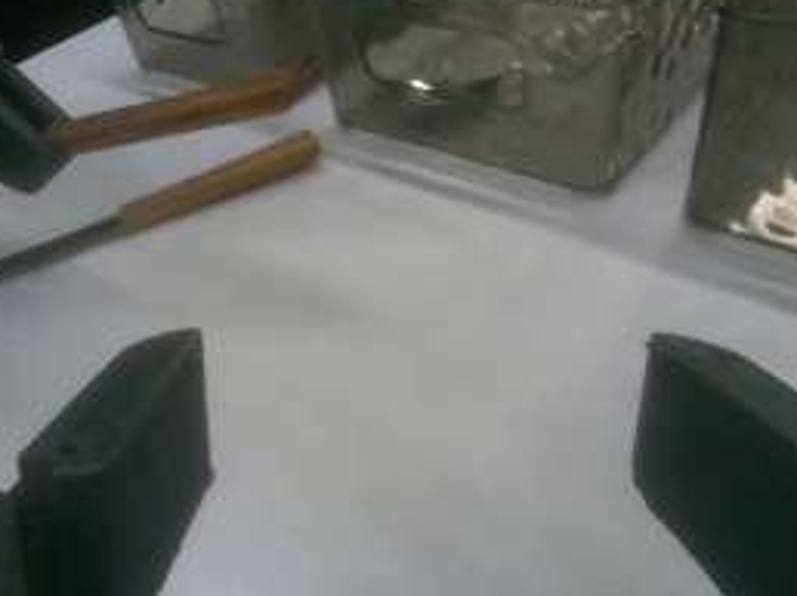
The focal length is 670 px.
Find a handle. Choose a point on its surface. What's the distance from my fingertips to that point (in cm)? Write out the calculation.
Where the fingertips would meet: at (413, 366), depth ~ 11.2 cm
Handle: at (285, 155), depth ~ 31.2 cm
Forward = object depth - fingertip depth = 31.2 - 11.2 = 20.0 cm
Right of the fingertips ~ -4.3 cm
Down from the fingertips ~ -8.6 cm
Straight-line distance = sqrt(forward**2 + right**2 + down**2) = sqrt(20.0**2 + (-4.3)**2 + (-8.6)**2) = 22.2 cm
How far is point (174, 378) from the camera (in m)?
0.09
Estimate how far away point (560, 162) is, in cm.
26.4
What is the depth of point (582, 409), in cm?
19.9
